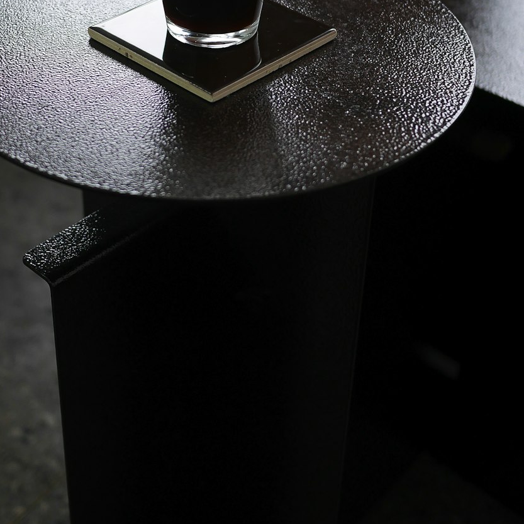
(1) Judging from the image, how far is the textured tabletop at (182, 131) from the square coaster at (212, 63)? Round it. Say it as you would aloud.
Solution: Six centimetres
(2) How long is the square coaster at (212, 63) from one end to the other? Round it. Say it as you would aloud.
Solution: Fourteen centimetres
